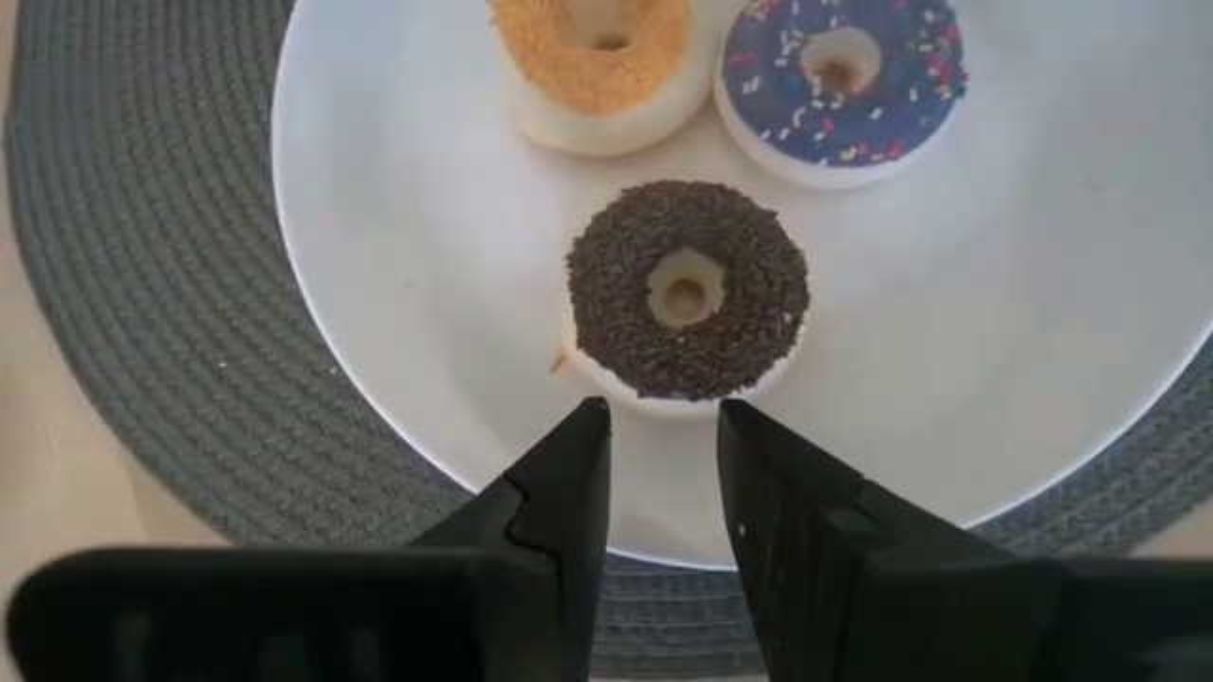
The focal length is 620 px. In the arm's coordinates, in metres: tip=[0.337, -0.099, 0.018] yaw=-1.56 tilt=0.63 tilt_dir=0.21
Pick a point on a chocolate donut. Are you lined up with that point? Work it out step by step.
Chocolate donut: at (687, 290)
Where the gripper would land if lowered straight down: (669, 449)
Offset right in the picture ≈ 0.004 m
Offset up in the picture ≈ 0.028 m
Picture right, in the arm's axes = (cos(yaw), sin(yaw)) = (cos(-1.56), sin(-1.56)) = (0.011, -1.000)
Picture up, in the arm's axes = (-sin(yaw), cos(yaw)) = (1.000, 0.011)
Move = offset right × picture right + offset up × picture up = 0.004 × (0.011, -1.000) + 0.028 × (1.000, 0.011) = (0.028, -0.004) m
Goal = tip + move = (0.337, -0.099) + (0.028, -0.004) = (0.365, -0.103) m
Distance to move = √(0.028² + (-0.004)²) = 0.028 m
Lined up (within 0.02 m)? 0.028 ≥ 0.02, so no
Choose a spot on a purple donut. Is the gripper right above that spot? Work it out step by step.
Purple donut: at (840, 76)
Where the gripper would land if lowered straight down: (669, 449)
Offset right in the picture ≈ 0.036 m
Offset up in the picture ≈ 0.073 m
Picture right, in the arm's axes = (cos(yaw), sin(yaw)) = (cos(-1.56), sin(-1.56)) = (0.011, -1.000)
Picture up, in the arm's axes = (-sin(yaw), cos(yaw)) = (1.000, 0.011)
Move = offset right × picture right + offset up × picture up = 0.036 × (0.011, -1.000) + 0.073 × (1.000, 0.011) = (0.073, -0.035) m
Goal = tip + move = (0.337, -0.099) + (0.073, -0.035) = (0.410, -0.134) m
Distance to move = √(0.073² + (-0.035)²) = 0.081 m
Lined up (within 0.02 m)? 0.081 ≥ 0.02, so no
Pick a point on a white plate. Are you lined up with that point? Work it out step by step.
White plate: at (380, 226)
Where the gripper would land if lowered straight down: (669, 449)
Offset right in the picture ≈ -0.066 m
Offset up in the picture ≈ 0.052 m
Picture right, in the arm's axes = (cos(yaw), sin(yaw)) = (cos(-1.56), sin(-1.56)) = (0.011, -1.000)
Picture up, in the arm's axes = (-sin(yaw), cos(yaw)) = (1.000, 0.011)
Move = offset right × picture right + offset up × picture up = -0.066 × (0.011, -1.000) + 0.052 × (1.000, 0.011) = (0.051, 0.067) m
Goal = tip + move = (0.337, -0.099) + (0.051, 0.067) = (0.388, -0.032) m
Distance to move = √(0.051² + 0.067²) = 0.084 m
Lined up (within 0.02 m)? 0.084 ≥ 0.02, so no
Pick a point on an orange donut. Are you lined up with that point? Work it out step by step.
Orange donut: at (605, 55)
Where the gripper would land if lowered straight down: (669, 449)
Offset right in the picture ≈ -0.011 m
Offset up in the picture ≈ 0.078 m
Picture right, in the arm's axes = (cos(yaw), sin(yaw)) = (cos(-1.56), sin(-1.56)) = (0.011, -1.000)
Picture up, in the arm's axes = (-sin(yaw), cos(yaw)) = (1.000, 0.011)
Move = offset right × picture right + offset up × picture up = -0.011 × (0.011, -1.000) + 0.078 × (1.000, 0.011) = (0.078, 0.012) m
Goal = tip + move = (0.337, -0.099) + (0.078, 0.012) = (0.415, -0.087) m
Distance to move = √(0.078² + 0.012²) = 0.079 m
Lined up (within 0.02 m)? 0.079 ≥ 0.02, so no
